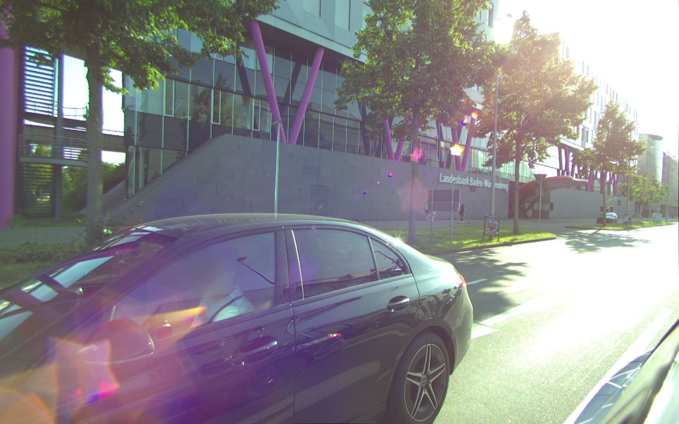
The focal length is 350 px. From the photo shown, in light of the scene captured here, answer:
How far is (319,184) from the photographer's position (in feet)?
79.5

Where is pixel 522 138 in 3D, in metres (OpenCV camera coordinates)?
(10.78, -3.86, 20.18)

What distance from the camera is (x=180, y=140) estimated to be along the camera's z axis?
20564mm

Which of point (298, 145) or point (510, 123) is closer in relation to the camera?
point (510, 123)

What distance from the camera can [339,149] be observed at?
27.9 meters

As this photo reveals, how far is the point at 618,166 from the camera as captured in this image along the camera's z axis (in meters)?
32.6

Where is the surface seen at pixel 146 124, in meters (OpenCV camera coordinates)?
(-10.39, -4.45, 19.42)

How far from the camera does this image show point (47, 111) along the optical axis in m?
22.0

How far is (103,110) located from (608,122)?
39909mm

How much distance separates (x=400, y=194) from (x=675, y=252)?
18702 millimetres

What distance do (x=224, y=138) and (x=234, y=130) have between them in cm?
290

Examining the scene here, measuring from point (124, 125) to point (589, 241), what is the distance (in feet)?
80.3

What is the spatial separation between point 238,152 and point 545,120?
53.4 ft

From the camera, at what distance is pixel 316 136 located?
26.3 metres

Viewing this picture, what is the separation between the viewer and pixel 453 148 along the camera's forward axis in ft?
123

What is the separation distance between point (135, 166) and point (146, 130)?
4.39 metres

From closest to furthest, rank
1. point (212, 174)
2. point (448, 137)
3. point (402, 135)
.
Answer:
1. point (402, 135)
2. point (212, 174)
3. point (448, 137)

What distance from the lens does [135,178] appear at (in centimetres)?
2264

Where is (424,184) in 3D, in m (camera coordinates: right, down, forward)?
(8.15, -2.06, 32.03)

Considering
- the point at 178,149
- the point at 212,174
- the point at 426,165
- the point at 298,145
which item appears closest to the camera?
the point at 212,174

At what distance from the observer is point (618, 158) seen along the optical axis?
32.7 metres

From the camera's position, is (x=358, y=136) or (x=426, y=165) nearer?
(x=358, y=136)

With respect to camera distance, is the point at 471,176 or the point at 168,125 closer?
the point at 168,125
